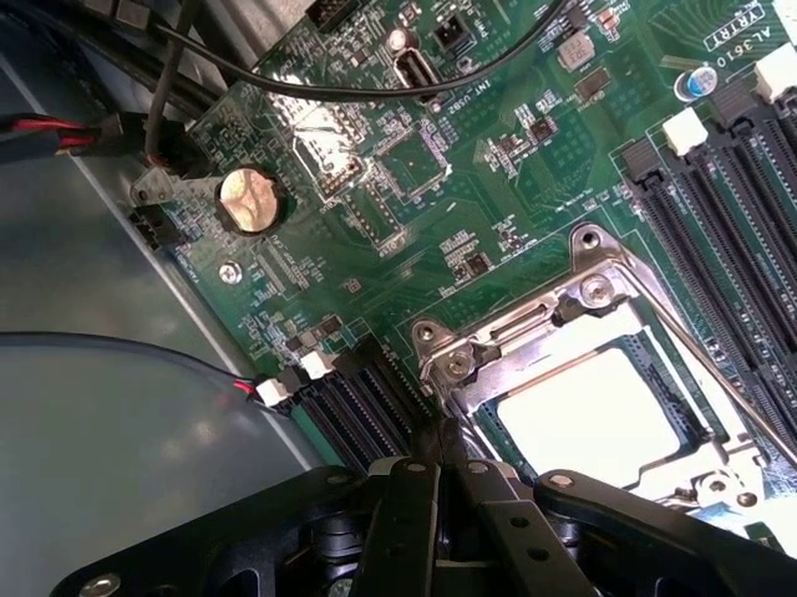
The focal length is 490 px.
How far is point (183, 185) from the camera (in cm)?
16.5
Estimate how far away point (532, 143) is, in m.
0.135
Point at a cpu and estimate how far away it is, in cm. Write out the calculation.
Location: (595, 416)
Endpoints: (529, 463), (651, 393)
Size in the image = sqrt((651 - 529)**2 + (463 - 393)**2) = 141 px
Physical size ~ 4.3 cm
Distance = focal length * physical size / size in the image = 490 * 4.3 / 141 = 14.9 cm
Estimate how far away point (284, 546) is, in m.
0.092
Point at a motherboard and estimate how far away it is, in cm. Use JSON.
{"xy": [375, 175], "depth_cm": 14.8}
